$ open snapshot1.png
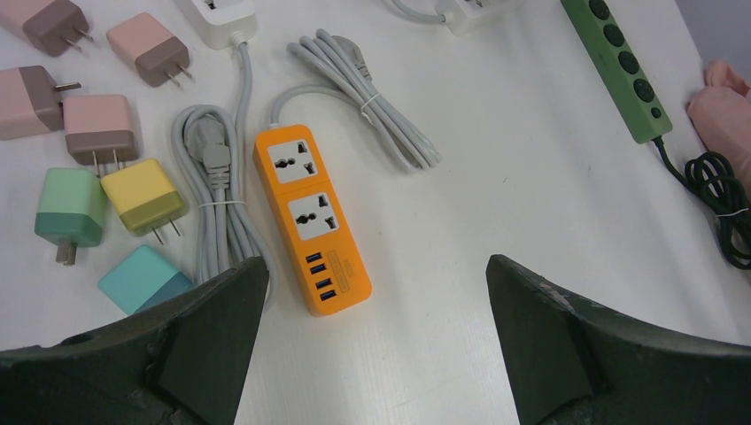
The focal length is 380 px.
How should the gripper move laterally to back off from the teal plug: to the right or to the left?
right
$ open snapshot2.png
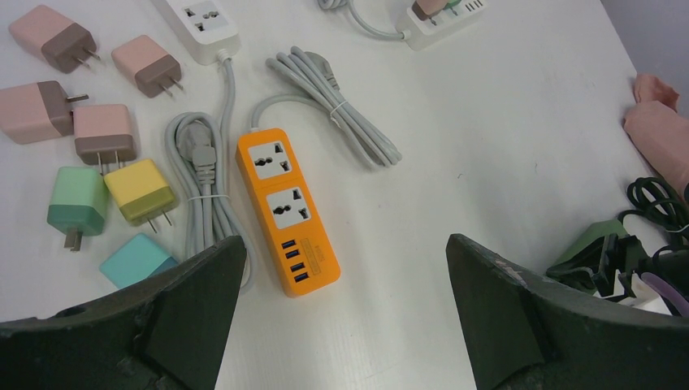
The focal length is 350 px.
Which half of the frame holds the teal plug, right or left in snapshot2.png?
left
